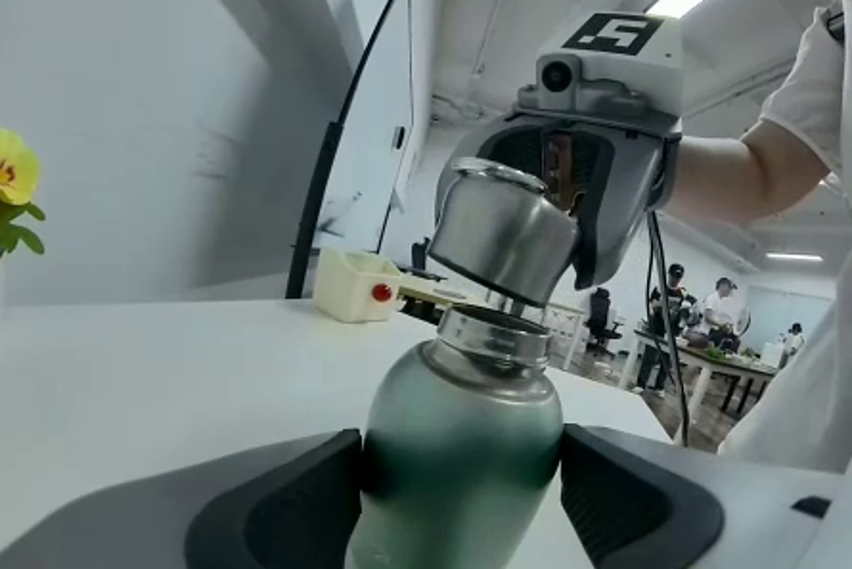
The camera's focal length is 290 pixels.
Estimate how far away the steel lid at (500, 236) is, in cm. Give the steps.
Real span ≈ 3.6 cm
Edge pixels: (482, 284), (526, 174)
Span in pixels = √((526 − 482)² + (284 − 174)²) = 118 px
Depth = focal length × real span ÷ span in pixels = 290 × 3.6 ÷ 118 = 8.8 cm
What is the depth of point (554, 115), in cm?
14.7
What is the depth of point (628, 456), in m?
0.071
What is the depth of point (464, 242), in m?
0.087
